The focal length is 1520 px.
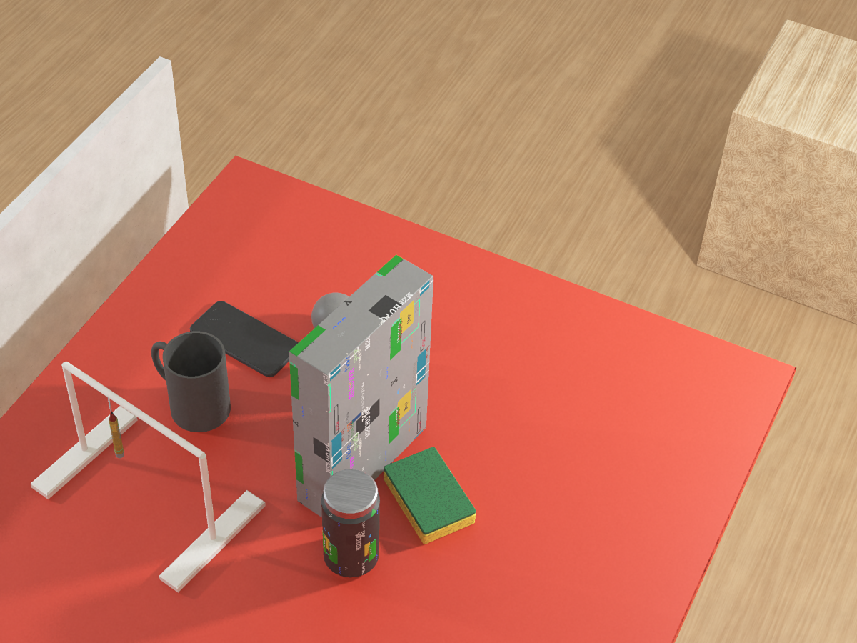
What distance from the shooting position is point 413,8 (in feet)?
12.72

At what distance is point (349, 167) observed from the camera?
3.47 metres

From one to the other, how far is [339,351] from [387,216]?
596mm

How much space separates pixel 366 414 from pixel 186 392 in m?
0.26

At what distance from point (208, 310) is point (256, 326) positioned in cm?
7.5

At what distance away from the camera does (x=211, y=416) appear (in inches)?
77.55

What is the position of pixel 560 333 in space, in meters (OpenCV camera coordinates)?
(0.184, 0.016, 2.123)

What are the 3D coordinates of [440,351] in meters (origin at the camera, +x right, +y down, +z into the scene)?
(0.016, 0.041, 2.094)

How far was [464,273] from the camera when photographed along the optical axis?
2.19 meters

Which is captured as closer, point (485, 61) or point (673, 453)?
point (673, 453)

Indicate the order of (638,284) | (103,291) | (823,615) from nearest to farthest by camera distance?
(103,291), (823,615), (638,284)

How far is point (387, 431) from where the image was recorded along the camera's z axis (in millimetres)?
1901

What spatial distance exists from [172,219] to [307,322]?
46.6 centimetres

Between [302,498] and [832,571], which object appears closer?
[302,498]

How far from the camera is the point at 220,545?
6.100 ft

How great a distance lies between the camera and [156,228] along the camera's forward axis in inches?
96.03

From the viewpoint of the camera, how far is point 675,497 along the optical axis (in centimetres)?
194.2
